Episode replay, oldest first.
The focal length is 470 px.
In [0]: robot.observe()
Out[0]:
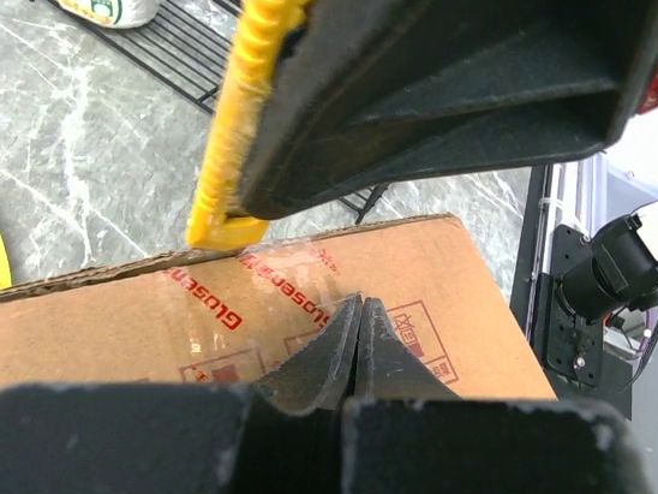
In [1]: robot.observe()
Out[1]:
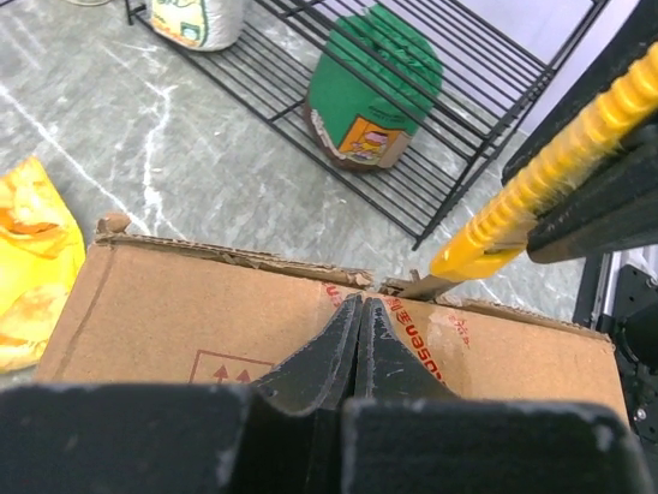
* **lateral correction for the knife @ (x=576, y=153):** right
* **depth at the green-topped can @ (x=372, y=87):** 0.398 m
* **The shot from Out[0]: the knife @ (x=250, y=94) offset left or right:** 0.018 m to the left
